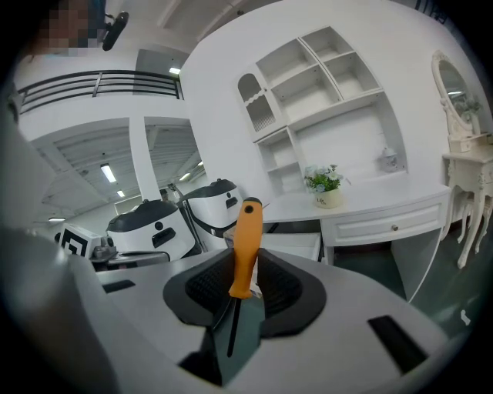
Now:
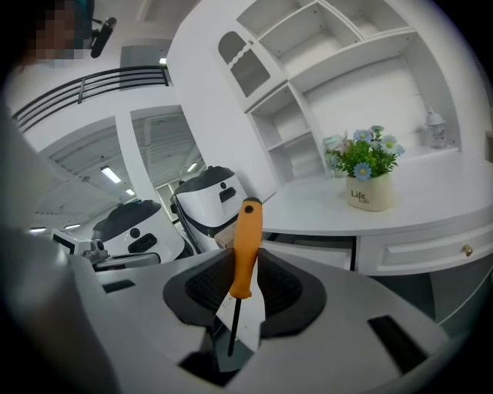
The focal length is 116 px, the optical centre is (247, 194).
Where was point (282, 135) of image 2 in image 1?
[277, 161]
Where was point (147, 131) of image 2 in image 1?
[153, 137]
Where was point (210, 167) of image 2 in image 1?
[219, 179]
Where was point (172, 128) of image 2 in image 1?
[175, 137]
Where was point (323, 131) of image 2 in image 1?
[306, 161]
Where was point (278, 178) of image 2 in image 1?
[273, 192]
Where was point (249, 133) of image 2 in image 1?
[251, 156]
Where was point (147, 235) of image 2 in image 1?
[168, 229]
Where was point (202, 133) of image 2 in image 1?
[208, 149]
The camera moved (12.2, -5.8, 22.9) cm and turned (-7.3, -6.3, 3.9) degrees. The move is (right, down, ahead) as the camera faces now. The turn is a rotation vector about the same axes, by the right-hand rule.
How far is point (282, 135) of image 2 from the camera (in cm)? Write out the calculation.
Same point in image 1: (277, 161)
Lens distortion: too large to triangulate
Depth ≈ 76.5 cm
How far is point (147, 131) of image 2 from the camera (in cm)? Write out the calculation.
Same point in image 1: (153, 137)
Lens distortion: too large to triangulate
Depth ≈ 164.2 cm
